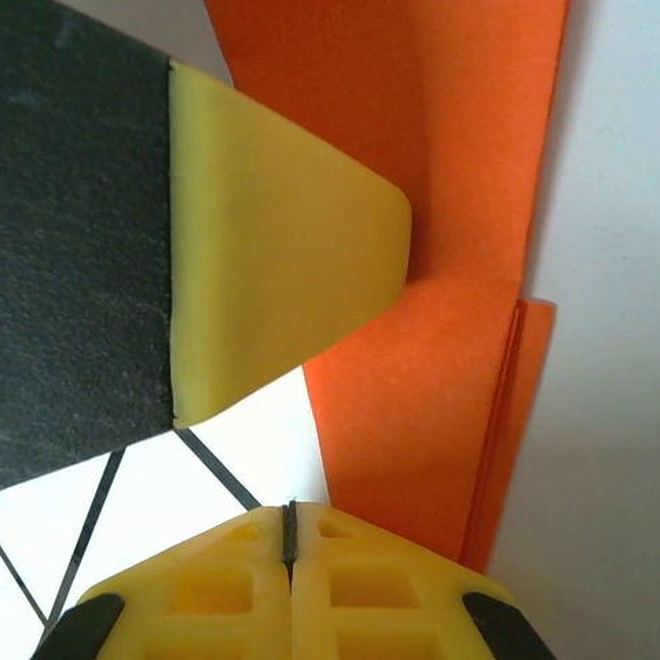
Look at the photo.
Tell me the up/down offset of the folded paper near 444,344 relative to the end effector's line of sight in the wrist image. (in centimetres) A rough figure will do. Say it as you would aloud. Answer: four centimetres up
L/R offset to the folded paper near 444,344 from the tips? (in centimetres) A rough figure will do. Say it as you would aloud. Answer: two centimetres to the right
